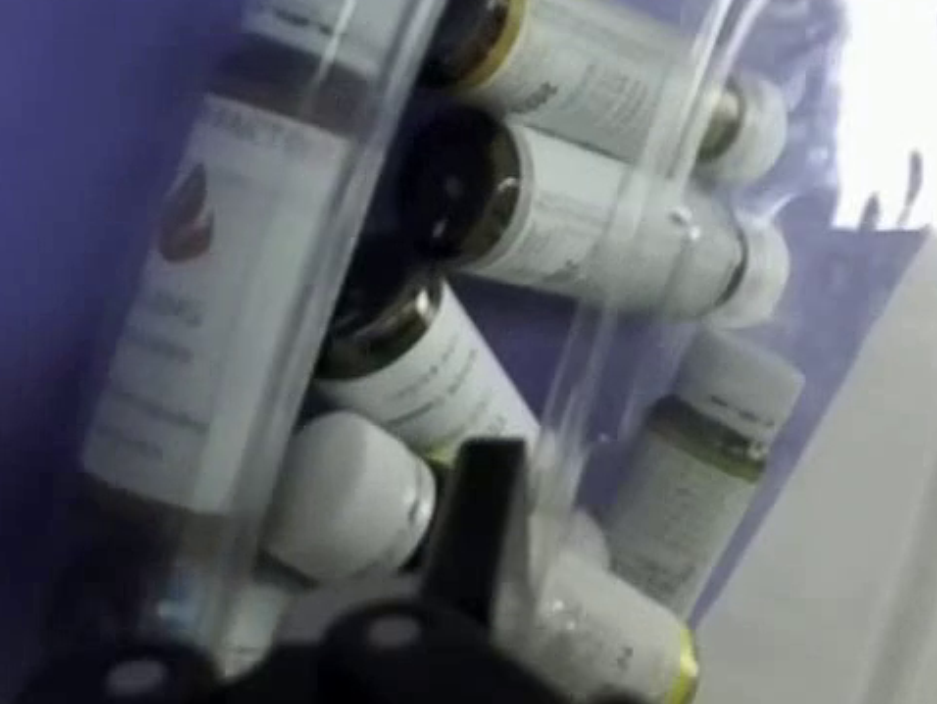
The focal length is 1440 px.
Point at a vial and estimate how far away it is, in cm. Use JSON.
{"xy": [514, 197], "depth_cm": 21.5}
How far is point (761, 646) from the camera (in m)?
0.32
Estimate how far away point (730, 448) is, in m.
0.27
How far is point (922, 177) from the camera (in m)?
0.32
